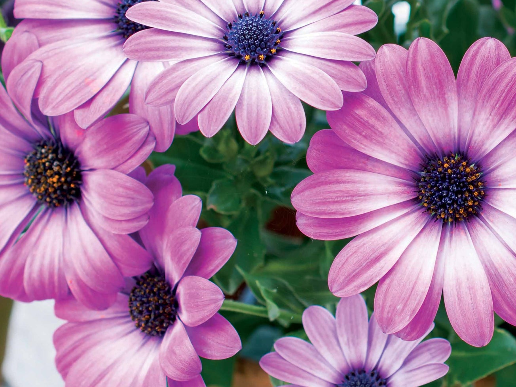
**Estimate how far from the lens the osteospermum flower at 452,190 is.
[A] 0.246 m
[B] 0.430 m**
A

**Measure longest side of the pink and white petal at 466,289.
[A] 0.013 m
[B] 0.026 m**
B

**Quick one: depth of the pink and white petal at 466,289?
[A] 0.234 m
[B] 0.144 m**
A

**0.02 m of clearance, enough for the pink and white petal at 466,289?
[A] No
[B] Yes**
B

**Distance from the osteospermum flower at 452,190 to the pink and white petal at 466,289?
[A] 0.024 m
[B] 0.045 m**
A

